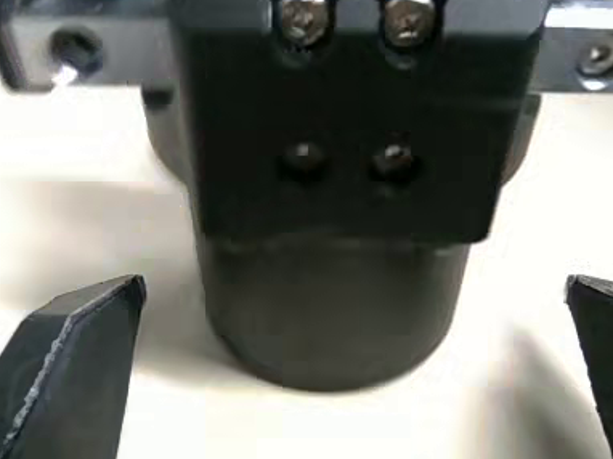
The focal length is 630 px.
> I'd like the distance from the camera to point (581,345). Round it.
10cm
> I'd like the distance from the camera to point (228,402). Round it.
10cm
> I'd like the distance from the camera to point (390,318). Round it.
9cm
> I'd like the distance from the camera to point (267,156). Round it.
7cm
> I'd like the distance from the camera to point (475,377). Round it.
11cm
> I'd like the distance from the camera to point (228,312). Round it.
10cm
